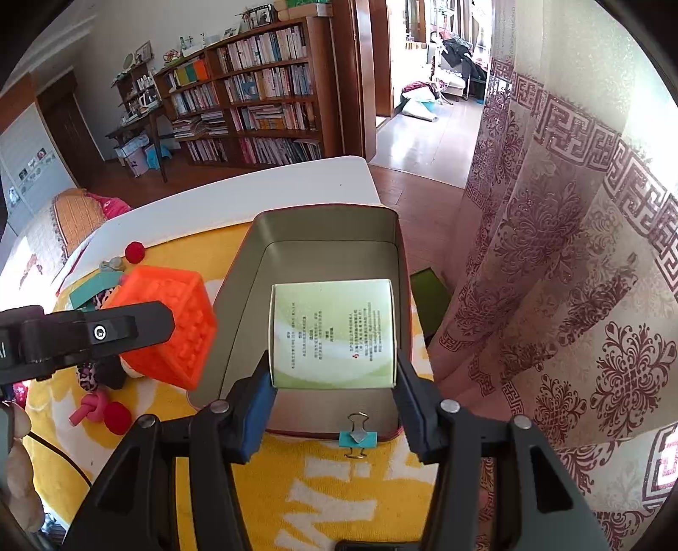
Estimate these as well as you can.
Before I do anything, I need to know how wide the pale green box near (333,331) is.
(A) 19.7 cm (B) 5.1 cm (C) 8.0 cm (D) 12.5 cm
B
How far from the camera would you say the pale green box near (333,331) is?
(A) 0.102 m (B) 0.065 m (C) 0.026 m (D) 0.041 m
A
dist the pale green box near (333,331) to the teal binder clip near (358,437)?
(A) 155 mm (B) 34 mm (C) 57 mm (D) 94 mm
D
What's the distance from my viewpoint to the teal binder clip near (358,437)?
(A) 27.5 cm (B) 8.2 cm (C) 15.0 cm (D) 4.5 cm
C
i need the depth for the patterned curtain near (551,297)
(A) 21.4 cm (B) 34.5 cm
A
